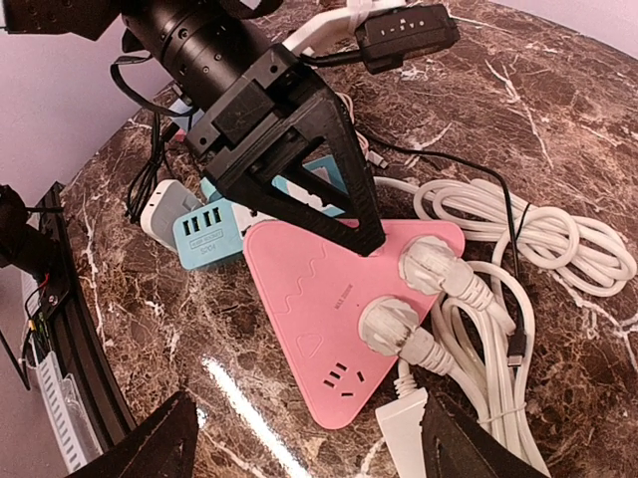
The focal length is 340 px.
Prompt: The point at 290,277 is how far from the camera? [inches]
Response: 7.2 in.

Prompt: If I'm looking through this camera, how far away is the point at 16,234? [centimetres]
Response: 32.3 cm.

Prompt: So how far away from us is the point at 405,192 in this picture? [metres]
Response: 0.281 m.

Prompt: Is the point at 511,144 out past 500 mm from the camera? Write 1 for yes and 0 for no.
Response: 0

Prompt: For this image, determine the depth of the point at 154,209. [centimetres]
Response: 27.9 cm.

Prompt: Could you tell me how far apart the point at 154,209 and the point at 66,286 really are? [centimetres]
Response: 21.2 cm.

